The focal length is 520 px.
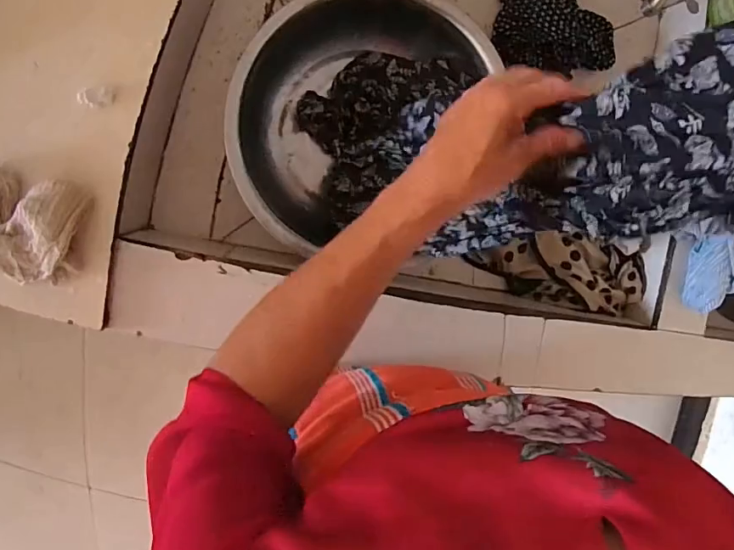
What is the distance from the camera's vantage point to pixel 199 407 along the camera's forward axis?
295mm

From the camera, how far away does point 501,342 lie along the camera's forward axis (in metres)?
0.602

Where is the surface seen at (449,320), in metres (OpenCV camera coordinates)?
(0.095, 0.052, 0.597)

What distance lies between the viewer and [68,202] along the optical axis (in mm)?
462

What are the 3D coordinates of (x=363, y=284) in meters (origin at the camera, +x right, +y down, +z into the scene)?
(-0.002, 0.006, 0.324)

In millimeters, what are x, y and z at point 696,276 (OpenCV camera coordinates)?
(429, 2, 589)

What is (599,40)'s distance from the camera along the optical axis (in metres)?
0.641

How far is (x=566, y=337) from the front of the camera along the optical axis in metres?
0.613

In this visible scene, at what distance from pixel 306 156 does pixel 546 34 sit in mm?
368

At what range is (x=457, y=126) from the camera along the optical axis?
334 millimetres

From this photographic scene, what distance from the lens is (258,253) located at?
2.139 feet

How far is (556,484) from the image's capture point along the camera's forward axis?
211mm

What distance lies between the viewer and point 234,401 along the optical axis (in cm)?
29.5
